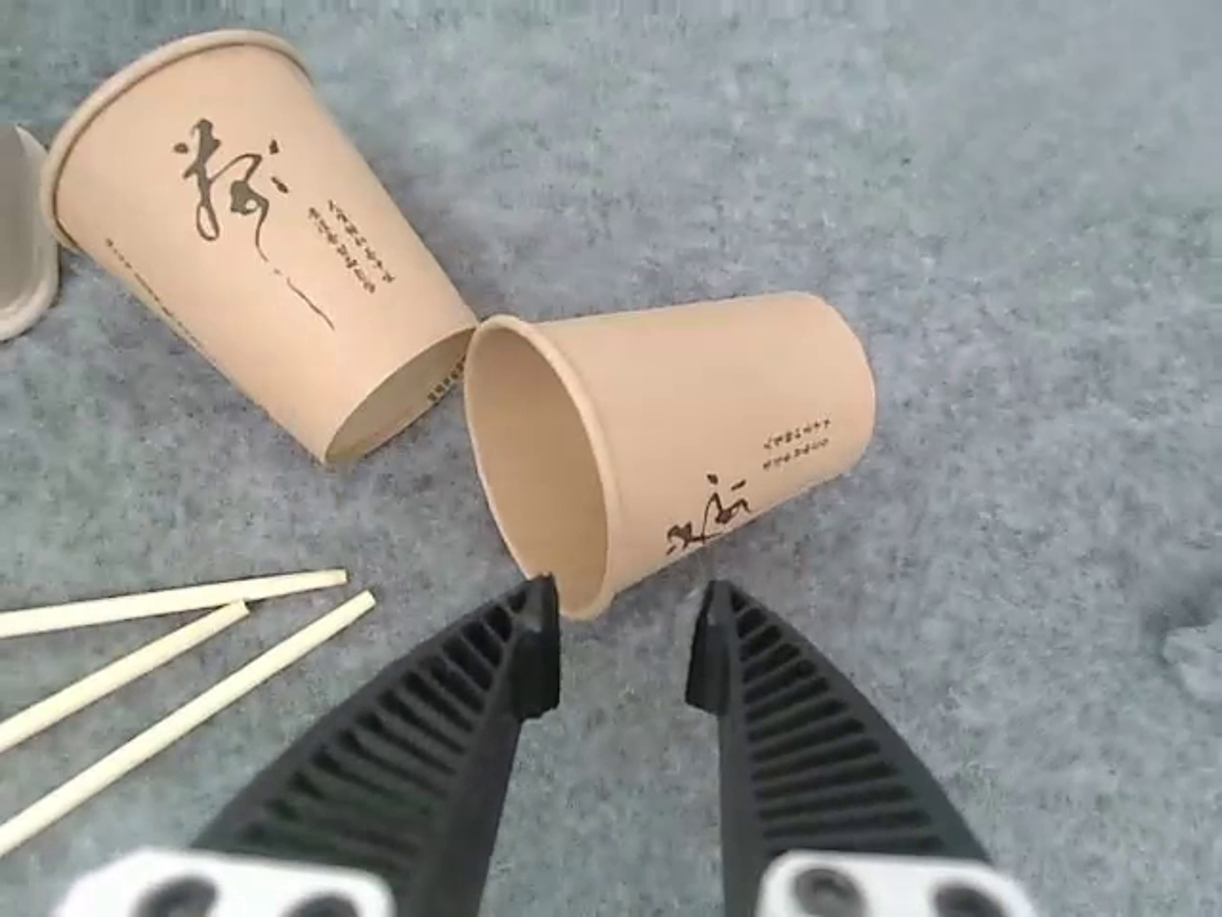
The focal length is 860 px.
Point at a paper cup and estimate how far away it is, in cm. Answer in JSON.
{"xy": [669, 449], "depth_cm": 17.9}
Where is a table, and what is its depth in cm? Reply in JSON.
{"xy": [995, 191], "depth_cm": 31.6}
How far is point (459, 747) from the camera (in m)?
0.093
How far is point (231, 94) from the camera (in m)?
0.194
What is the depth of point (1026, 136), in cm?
33.1
